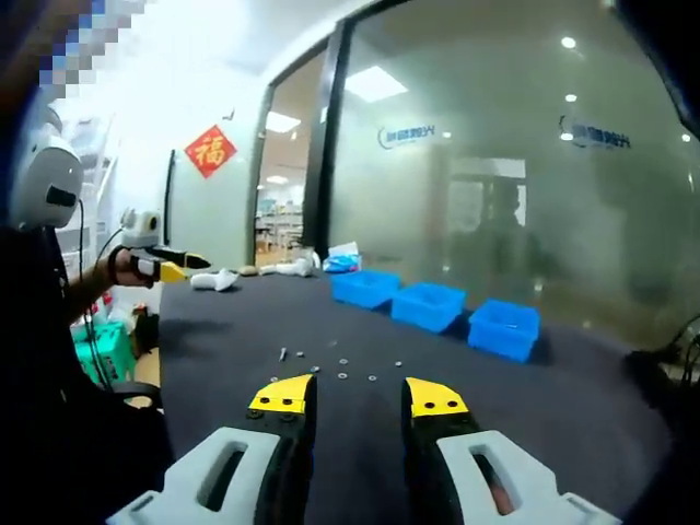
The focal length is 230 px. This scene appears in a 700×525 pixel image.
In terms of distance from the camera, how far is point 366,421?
0.190 m

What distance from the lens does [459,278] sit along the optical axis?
646mm

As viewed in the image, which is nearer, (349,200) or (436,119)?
(436,119)

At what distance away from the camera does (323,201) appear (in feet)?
3.392

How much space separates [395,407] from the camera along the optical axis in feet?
0.694

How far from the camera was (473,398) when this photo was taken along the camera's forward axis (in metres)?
0.218

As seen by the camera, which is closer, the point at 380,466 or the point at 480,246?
the point at 380,466

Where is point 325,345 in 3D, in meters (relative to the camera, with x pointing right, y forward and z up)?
(-0.055, 0.335, -0.114)

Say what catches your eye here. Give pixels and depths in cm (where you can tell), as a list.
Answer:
- dark desk (569,405)
- scattered hardware (342,361): 29.4 cm

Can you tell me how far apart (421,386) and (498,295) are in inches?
23.28

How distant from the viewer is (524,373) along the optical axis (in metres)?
0.253

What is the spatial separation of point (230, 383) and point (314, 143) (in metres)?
1.091

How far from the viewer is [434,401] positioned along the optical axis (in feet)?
0.262

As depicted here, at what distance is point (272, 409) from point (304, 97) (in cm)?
175.2

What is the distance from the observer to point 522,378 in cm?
24.1

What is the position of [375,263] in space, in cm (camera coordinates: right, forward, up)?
(5.4, 87.5, 2.5)

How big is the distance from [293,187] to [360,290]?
4.119ft

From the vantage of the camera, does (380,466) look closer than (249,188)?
Yes
